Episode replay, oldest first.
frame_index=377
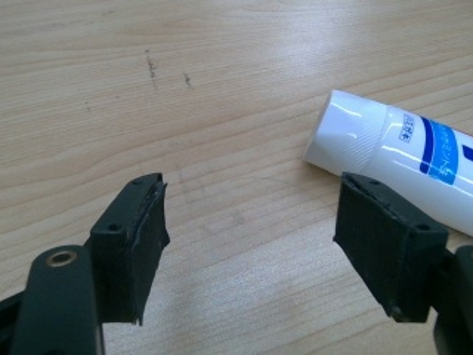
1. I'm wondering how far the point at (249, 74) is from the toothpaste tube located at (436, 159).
around 12.0 centimetres
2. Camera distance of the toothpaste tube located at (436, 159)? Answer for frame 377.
around 13.6 centimetres
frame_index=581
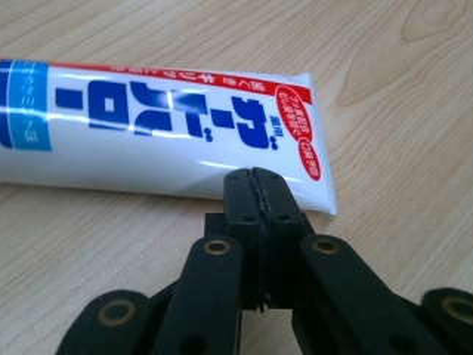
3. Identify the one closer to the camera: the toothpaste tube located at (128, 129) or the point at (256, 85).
the toothpaste tube located at (128, 129)
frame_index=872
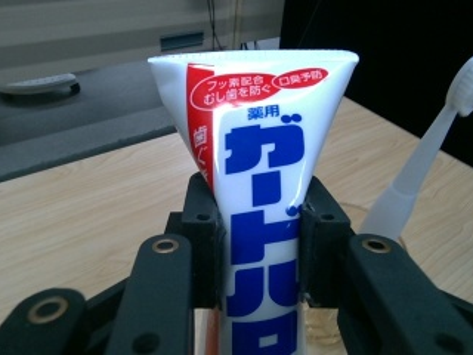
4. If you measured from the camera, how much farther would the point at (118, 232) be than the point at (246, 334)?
around 25.1 centimetres
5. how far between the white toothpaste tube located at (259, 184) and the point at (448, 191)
around 45.1 centimetres
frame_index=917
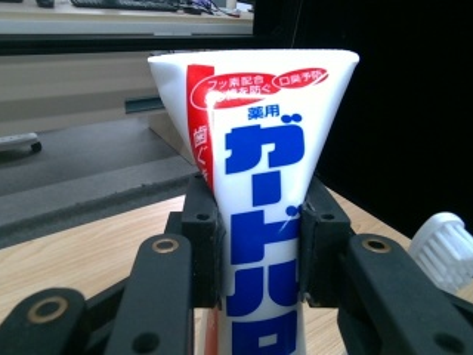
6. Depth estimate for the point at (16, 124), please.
around 107.9 centimetres
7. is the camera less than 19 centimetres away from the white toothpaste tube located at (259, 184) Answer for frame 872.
yes
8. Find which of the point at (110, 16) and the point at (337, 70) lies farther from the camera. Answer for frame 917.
the point at (110, 16)
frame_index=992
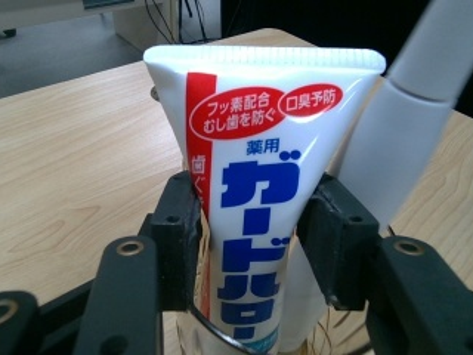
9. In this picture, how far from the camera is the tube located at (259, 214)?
around 8.6 centimetres
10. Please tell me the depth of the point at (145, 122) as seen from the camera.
around 30.5 centimetres
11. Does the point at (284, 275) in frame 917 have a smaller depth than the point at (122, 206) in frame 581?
yes
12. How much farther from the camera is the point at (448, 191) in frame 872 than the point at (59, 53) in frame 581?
30.1 centimetres
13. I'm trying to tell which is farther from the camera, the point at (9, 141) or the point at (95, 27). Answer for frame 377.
the point at (95, 27)
